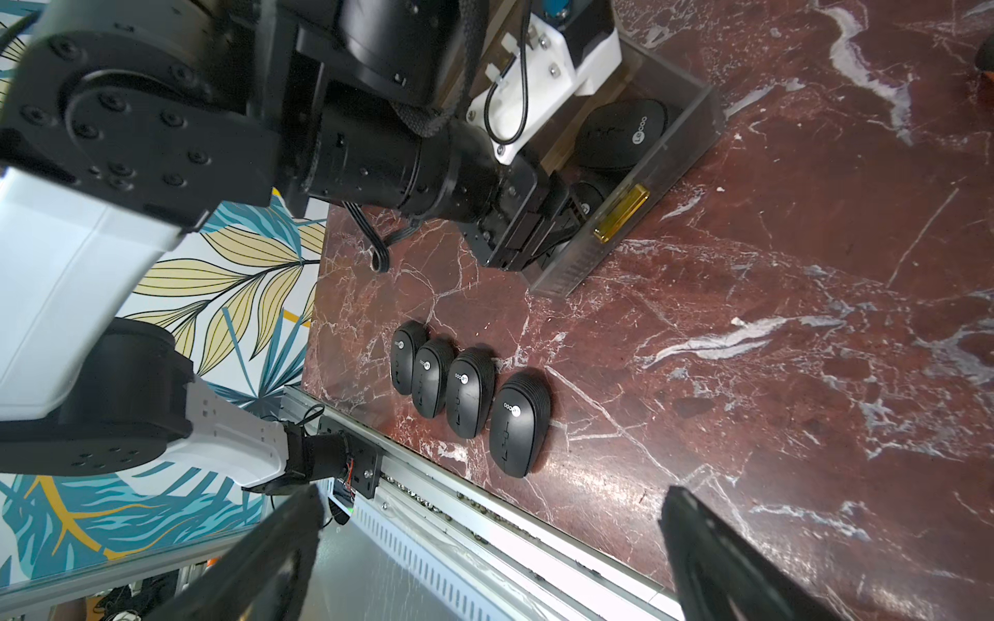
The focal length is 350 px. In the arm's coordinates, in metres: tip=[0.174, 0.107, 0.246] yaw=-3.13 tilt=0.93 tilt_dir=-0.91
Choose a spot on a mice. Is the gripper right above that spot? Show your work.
Mice: at (436, 354)
Going straight down, the gripper lands at: (680, 432)
Offset right in the picture ~ -0.261 m
Offset up in the picture ~ 0.071 m
Picture right, in the arm's axes = (cos(yaw), sin(yaw)) = (cos(-3.13), sin(-3.13)) = (-1.000, -0.012)
Picture up, in the arm's axes = (-sin(yaw), cos(yaw)) = (0.012, -1.000)
Move = offset right * picture right + offset up * picture up = -0.261 * (-1.000, -0.012) + 0.071 * (0.012, -1.000) = (0.262, -0.068) m
Target = tip + move = (0.174, 0.107) + (0.262, -0.068) = (0.436, 0.039) m
Length of the move = sqrt(0.262**2 + (-0.068)**2) = 0.271 m
Lined up (within 0.02 m)? 0.271 >= 0.02, so no
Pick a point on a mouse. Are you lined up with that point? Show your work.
Mouse: at (522, 402)
Going straight down, the gripper lands at: (680, 432)
Offset right in the picture ~ -0.132 m
Offset up in the picture ~ 0.020 m
Picture right, in the arm's axes = (cos(yaw), sin(yaw)) = (cos(-3.13), sin(-3.13)) = (-1.000, -0.012)
Picture up, in the arm's axes = (-sin(yaw), cos(yaw)) = (0.012, -1.000)
Move = offset right * picture right + offset up * picture up = -0.132 * (-1.000, -0.012) + 0.020 * (0.012, -1.000) = (0.132, -0.018) m
Target = tip + move = (0.174, 0.107) + (0.132, -0.018) = (0.306, 0.089) m
Length of the move = sqrt(0.132**2 + (-0.018)**2) = 0.133 m
Lined up (within 0.02 m)? 0.133 >= 0.02, so no
